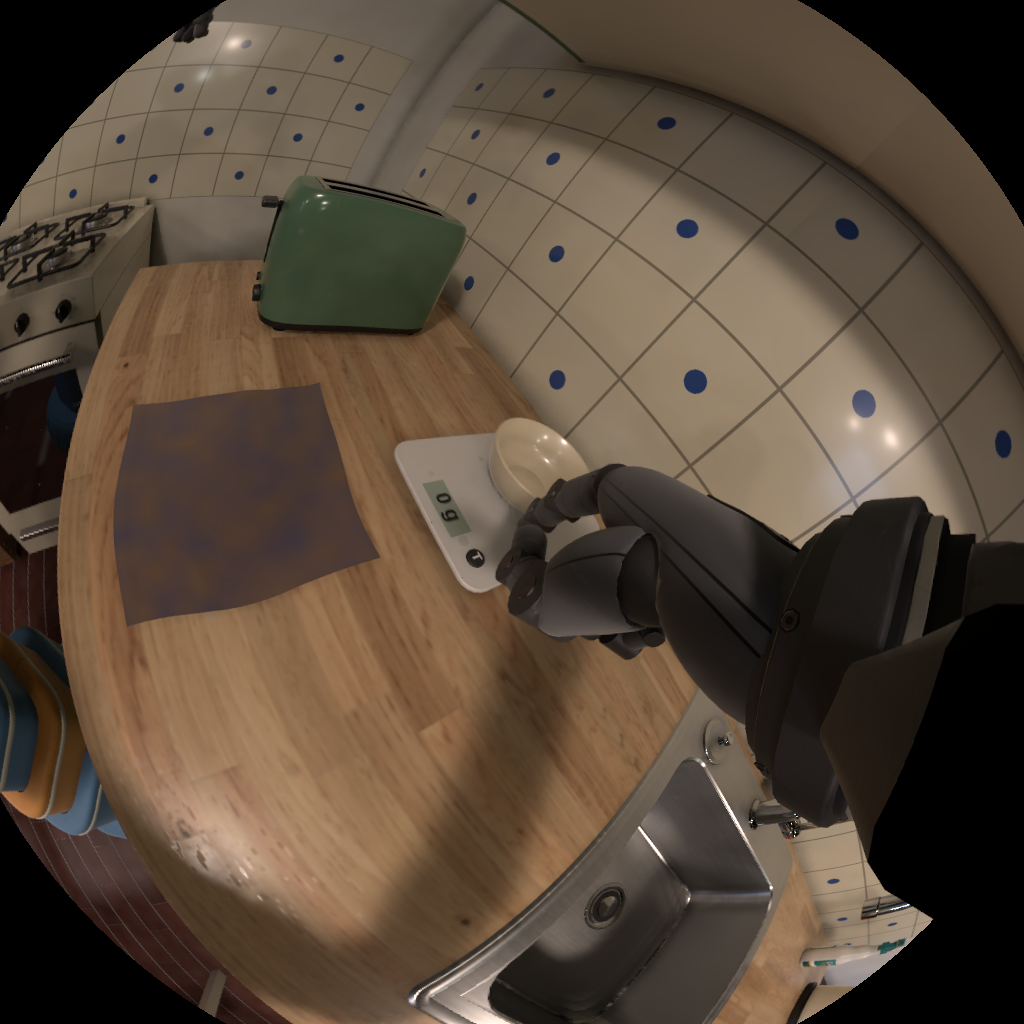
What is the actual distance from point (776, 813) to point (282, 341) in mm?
931

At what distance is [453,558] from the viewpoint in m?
0.295

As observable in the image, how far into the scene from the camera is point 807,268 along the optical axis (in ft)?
0.748

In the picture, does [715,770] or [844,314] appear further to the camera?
[715,770]

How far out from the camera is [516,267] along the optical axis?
50.6 cm

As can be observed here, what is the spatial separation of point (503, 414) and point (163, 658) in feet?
1.580

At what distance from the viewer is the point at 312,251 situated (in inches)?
10.92

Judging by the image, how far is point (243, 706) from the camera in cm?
15.7

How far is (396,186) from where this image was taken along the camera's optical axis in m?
0.692

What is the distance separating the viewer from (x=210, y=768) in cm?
11.9

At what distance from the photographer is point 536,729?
0.261 metres

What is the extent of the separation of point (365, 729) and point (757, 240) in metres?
0.613

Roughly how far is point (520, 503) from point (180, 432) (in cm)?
33.8

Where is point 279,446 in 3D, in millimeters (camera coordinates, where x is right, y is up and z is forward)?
(-214, 60, 274)

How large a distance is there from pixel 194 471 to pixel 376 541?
17.9 centimetres

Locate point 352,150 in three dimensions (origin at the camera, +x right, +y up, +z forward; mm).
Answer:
(-517, 1172, 624)

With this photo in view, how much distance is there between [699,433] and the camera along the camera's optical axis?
0.383 meters

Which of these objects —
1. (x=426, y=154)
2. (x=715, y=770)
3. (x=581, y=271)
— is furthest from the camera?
(x=426, y=154)

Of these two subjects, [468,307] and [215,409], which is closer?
[215,409]

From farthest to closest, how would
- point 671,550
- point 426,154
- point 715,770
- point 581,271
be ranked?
point 426,154, point 581,271, point 715,770, point 671,550

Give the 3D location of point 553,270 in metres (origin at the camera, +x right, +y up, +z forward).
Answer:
(0.065, 0.378, 0.461)

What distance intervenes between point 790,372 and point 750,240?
0.560 feet

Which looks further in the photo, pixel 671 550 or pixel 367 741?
pixel 367 741
